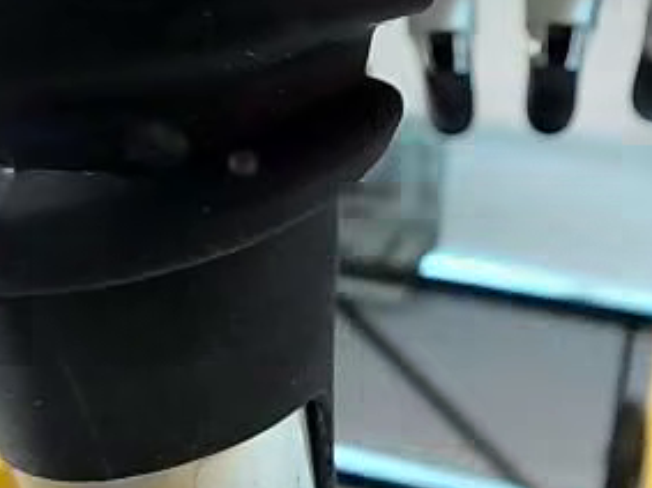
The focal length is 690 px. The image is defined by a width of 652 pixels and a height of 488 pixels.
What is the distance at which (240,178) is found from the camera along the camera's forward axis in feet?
0.210

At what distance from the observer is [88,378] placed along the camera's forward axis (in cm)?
10.5

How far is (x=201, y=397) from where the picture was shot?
11.1cm

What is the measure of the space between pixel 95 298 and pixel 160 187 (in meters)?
0.040

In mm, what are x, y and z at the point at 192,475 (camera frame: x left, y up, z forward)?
(20, -36, 117)

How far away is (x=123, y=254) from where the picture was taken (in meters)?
0.066

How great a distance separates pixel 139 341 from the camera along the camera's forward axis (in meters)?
0.107

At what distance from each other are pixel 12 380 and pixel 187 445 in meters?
0.026

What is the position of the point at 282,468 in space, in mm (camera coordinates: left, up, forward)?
(6, -37, 122)

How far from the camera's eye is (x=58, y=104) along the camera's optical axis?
6.0cm

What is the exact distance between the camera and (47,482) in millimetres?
105

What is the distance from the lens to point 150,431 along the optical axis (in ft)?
0.365

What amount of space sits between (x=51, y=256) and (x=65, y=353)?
0.140 ft

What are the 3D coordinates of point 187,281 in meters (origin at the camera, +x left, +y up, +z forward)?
(0.018, -0.005, 0.102)

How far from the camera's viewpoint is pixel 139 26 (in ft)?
0.216
